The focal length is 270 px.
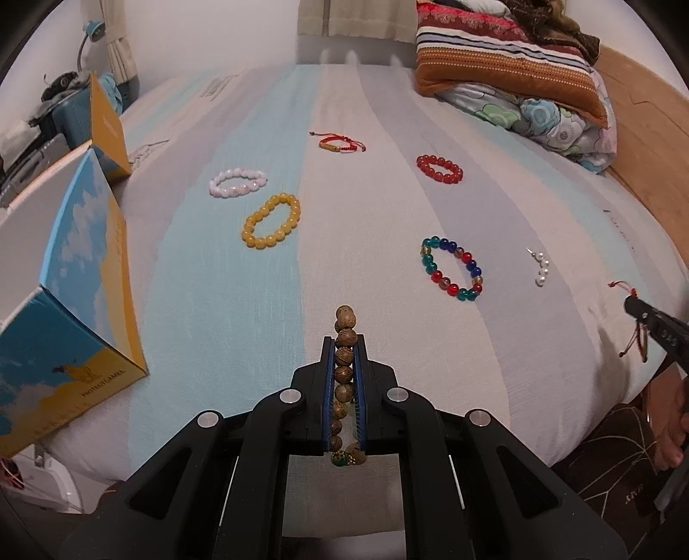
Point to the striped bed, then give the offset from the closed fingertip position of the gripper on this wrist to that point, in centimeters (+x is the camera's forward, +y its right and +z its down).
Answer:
(194, 267), offset (8.6, -13.6, -4.9)

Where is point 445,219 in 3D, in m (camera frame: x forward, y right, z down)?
(0.272, 0.114, -0.071)

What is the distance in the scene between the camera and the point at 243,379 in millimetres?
164

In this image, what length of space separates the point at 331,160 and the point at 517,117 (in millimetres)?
720

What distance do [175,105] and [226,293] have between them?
88.6 cm

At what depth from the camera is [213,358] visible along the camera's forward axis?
171mm

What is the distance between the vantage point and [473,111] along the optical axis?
0.649m

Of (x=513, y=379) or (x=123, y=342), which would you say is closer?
(x=123, y=342)

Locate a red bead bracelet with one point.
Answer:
(439, 168)

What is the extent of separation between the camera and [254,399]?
15.7 cm

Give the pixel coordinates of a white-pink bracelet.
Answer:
[238, 182]

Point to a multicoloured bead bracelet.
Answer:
(452,268)

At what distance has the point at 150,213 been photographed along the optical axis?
0.868 ft

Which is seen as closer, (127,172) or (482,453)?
(482,453)

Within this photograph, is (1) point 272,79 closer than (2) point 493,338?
No

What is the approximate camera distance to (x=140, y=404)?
0.141 meters

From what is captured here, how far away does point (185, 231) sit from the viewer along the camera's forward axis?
0.244m

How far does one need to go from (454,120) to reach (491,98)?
0.740 ft

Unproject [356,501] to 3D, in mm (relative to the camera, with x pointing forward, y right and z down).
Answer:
(122, 9, 134)

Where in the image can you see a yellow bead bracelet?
[271, 221]

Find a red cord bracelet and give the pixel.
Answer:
(340, 142)

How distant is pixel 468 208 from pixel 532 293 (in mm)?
131

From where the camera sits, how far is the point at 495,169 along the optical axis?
15.05 inches
